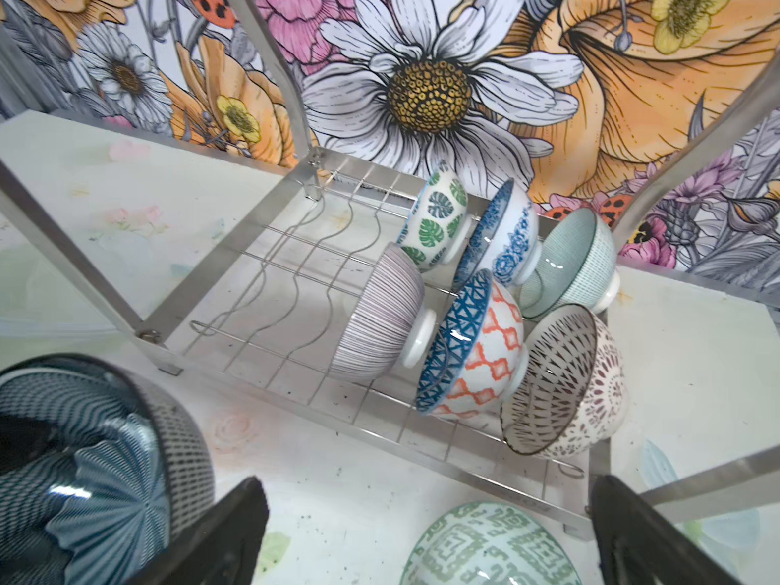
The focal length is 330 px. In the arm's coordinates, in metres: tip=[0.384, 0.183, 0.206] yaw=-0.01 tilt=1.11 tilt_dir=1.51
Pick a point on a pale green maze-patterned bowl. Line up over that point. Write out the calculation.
Pale green maze-patterned bowl: at (482, 554)
Spot straight below the gripper: (400, 543)
Error right in the picture ≈ 0.059 m
Error up in the picture ≈ -0.007 m
Picture right, in the arm's axes = (cos(yaw), sin(yaw)) = (cos(-0.01), sin(-0.01)) = (1.000, -0.010)
Picture up, in the arm's axes = (-sin(yaw), cos(yaw)) = (0.010, 1.000)
Move = error right × picture right + error up × picture up = 0.059 × (1.000, -0.010) + (-0.007) × (0.010, 1.000) = (0.059, -0.008) m
New position = tip + move = (0.384, 0.183) + (0.059, -0.008) = (0.443, 0.175) m
Length of the move = √(0.059² + (-0.008)²) = 0.060 m
Lined up before moving (within 0.02 m)? 0.060 ≥ 0.02, so no
